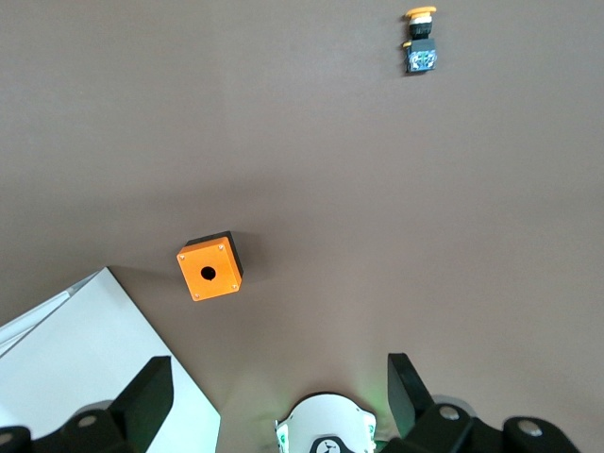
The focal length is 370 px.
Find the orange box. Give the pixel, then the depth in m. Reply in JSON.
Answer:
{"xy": [209, 269], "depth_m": 0.535}

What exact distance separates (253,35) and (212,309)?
42.5cm

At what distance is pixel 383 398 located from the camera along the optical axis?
68.2 centimetres

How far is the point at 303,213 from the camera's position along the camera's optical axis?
0.571 m

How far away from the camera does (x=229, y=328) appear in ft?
2.056

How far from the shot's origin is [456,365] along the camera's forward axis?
66.5cm

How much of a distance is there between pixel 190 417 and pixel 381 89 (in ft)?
1.932

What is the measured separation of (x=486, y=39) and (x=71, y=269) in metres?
0.716

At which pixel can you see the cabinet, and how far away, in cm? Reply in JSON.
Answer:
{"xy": [85, 373], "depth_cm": 43.8}

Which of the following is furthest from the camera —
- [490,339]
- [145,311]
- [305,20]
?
[490,339]

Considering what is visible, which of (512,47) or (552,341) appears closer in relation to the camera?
(512,47)

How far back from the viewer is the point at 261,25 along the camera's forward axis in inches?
19.31

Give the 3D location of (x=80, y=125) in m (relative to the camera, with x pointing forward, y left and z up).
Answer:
(0.520, 0.321, 0.148)

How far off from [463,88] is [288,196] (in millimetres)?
300

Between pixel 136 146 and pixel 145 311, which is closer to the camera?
pixel 136 146

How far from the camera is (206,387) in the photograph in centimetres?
66.1

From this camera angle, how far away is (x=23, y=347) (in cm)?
37.9

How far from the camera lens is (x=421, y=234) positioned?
1.925ft

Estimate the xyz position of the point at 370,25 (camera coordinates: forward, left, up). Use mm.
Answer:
(496, -90, 277)
